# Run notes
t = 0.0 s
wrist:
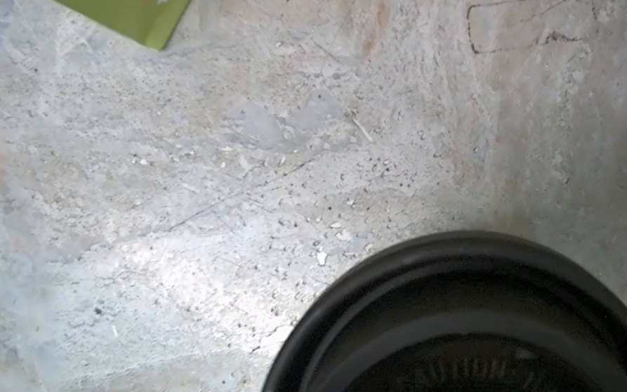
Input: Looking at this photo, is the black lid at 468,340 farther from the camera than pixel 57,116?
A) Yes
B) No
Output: B
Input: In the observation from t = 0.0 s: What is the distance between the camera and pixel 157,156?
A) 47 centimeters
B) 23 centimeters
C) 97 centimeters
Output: B
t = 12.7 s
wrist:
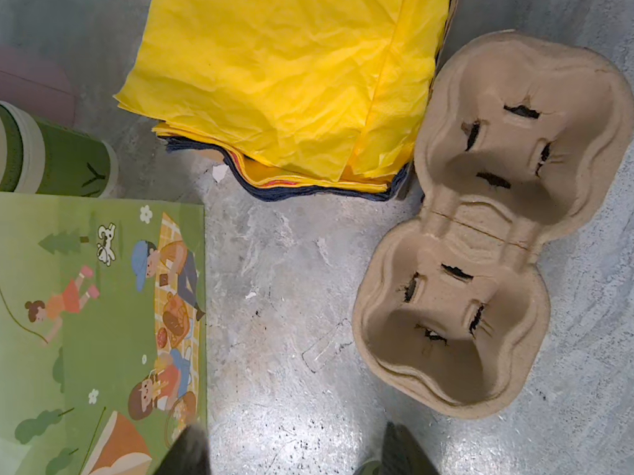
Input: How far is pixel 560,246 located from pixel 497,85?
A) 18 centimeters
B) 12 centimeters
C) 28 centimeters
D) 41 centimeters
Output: B
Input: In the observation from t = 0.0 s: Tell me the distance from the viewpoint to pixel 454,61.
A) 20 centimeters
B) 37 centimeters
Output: A
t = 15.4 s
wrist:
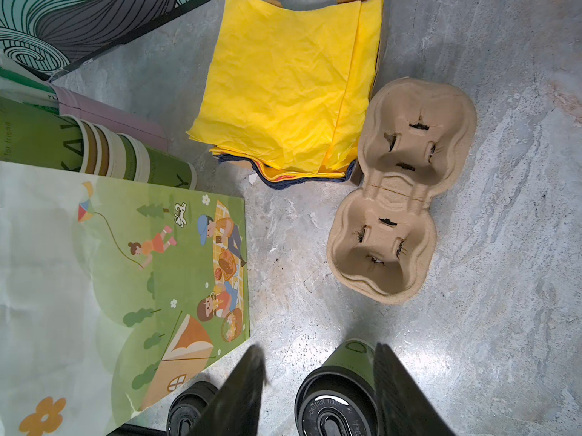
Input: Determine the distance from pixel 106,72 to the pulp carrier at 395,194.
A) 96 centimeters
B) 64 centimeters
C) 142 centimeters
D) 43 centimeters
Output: B
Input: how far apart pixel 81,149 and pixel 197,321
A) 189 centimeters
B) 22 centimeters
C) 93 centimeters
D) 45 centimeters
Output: B
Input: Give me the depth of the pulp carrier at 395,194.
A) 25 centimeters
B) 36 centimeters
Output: A
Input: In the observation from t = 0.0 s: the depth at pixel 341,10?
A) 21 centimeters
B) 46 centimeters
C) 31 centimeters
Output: A
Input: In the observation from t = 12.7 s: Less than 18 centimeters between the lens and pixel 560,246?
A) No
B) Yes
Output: A
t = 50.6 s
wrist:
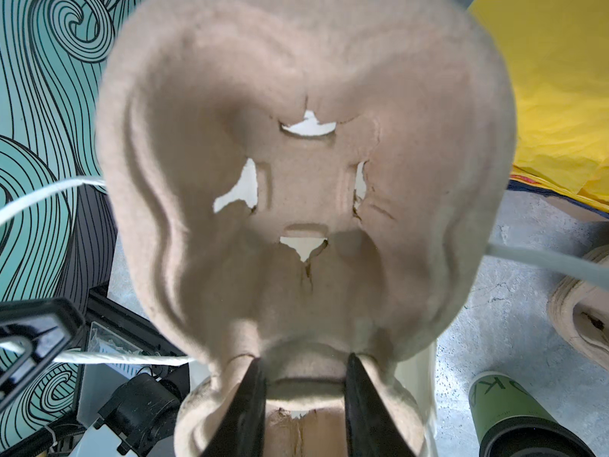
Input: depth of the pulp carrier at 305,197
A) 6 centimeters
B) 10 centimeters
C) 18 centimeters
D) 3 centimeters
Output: B
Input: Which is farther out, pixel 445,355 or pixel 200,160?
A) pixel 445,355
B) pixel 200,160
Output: A
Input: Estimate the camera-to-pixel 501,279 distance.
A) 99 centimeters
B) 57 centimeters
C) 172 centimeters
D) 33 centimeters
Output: D
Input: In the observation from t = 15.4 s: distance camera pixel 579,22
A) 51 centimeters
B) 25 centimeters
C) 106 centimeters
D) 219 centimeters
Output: B
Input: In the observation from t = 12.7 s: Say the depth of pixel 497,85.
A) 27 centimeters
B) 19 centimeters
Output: A
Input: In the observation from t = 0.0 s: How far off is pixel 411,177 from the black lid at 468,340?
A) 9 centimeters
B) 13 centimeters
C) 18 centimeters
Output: B
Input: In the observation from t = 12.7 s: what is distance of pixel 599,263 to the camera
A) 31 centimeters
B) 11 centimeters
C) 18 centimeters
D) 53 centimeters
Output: A
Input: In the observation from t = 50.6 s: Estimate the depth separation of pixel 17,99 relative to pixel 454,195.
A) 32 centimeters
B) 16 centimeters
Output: A
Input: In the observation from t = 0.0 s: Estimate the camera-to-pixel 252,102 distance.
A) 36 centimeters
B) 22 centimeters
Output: B
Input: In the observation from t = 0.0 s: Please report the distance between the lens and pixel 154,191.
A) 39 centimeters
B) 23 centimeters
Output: B
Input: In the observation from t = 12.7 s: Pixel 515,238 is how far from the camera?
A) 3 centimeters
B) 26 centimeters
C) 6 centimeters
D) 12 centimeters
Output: B
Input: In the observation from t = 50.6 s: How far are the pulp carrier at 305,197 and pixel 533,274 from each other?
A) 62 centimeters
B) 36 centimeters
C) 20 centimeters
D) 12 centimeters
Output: B
